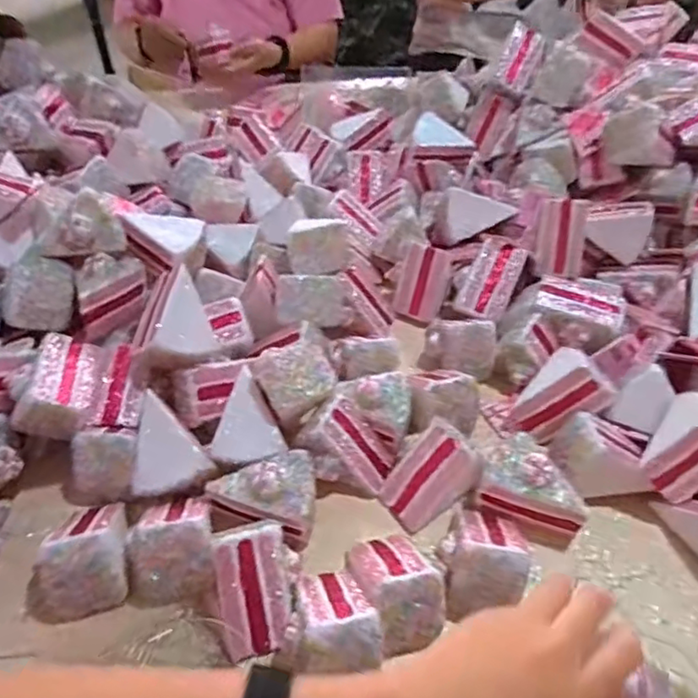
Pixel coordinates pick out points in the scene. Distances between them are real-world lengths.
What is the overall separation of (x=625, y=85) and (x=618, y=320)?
0.334 metres

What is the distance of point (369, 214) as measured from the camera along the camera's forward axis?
0.779 metres

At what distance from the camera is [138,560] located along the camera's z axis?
1.446 ft

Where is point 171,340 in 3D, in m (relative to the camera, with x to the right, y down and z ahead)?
(-0.157, -0.008, 0.528)

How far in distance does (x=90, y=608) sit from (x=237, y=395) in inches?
7.67

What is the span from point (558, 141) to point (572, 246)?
0.175 meters

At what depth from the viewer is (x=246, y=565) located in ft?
1.408

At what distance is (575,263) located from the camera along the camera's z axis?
0.671m

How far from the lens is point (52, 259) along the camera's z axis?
1.836ft

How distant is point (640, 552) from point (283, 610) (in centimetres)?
30.2

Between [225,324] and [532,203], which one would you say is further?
[532,203]

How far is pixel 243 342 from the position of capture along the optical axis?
590 millimetres

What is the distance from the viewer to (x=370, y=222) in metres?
0.776

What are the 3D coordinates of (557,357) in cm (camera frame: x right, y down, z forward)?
(20.1, 0.9, 57.5)

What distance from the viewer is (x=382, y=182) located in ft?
2.781

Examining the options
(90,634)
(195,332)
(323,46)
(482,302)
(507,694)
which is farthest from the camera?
(323,46)

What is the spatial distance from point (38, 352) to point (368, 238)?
1.314 ft

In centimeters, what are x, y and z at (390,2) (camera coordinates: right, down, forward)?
(17.8, -147.3, 253.2)

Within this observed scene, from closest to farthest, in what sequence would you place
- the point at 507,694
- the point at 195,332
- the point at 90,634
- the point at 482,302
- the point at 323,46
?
the point at 507,694
the point at 90,634
the point at 195,332
the point at 482,302
the point at 323,46

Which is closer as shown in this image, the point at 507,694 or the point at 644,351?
the point at 507,694

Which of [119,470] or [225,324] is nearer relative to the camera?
[119,470]

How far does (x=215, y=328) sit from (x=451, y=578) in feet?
0.991

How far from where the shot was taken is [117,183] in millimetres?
710
